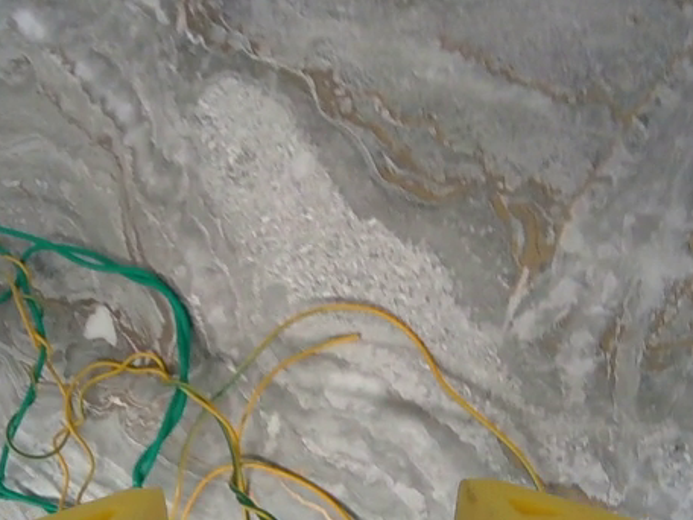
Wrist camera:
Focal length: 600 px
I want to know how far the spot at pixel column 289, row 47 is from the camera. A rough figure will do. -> 25 cm
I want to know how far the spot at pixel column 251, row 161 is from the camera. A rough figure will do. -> 25 cm
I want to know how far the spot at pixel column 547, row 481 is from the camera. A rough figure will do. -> 19 cm
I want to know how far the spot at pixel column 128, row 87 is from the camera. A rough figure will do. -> 29 cm
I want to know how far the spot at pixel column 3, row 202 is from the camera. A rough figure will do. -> 32 cm
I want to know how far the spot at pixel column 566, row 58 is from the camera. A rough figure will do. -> 21 cm
